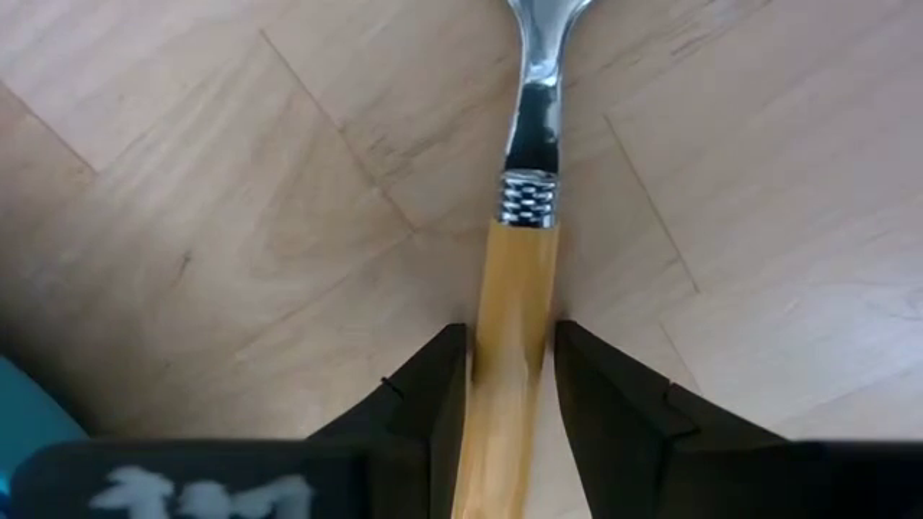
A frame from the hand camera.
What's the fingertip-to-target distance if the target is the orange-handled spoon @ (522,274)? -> about 0.023 m
